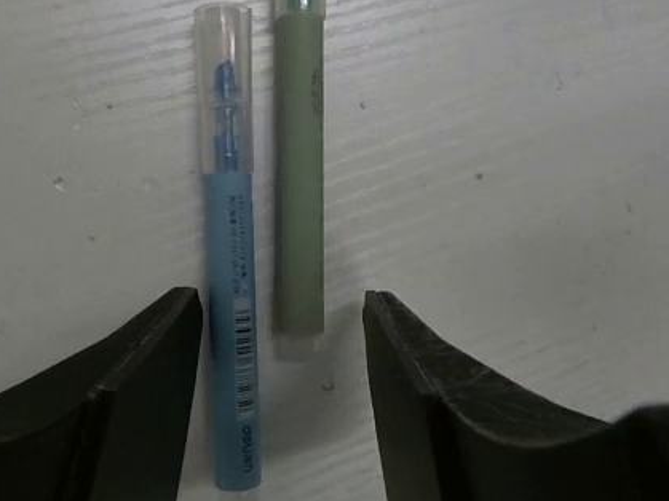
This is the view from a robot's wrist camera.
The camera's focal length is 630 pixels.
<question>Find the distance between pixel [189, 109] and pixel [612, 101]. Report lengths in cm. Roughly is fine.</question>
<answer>Roughly 11 cm.</answer>
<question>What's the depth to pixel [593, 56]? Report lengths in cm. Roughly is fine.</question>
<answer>Roughly 17 cm.</answer>
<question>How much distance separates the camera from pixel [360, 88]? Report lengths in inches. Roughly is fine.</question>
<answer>Roughly 6 in.</answer>
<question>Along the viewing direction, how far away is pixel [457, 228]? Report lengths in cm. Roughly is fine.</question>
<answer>Roughly 16 cm.</answer>
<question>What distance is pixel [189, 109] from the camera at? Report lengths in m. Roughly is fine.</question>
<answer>Roughly 0.15 m.</answer>
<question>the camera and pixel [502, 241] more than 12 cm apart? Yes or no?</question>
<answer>Yes.</answer>
